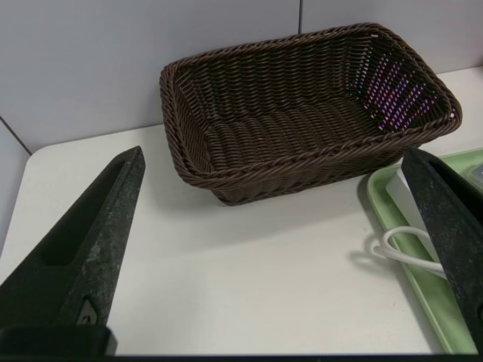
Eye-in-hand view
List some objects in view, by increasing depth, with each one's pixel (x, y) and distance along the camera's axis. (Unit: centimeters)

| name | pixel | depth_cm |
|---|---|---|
| white cable | [385, 249] | 32.1 |
| dark brown wicker basket | [246, 123] | 48.5 |

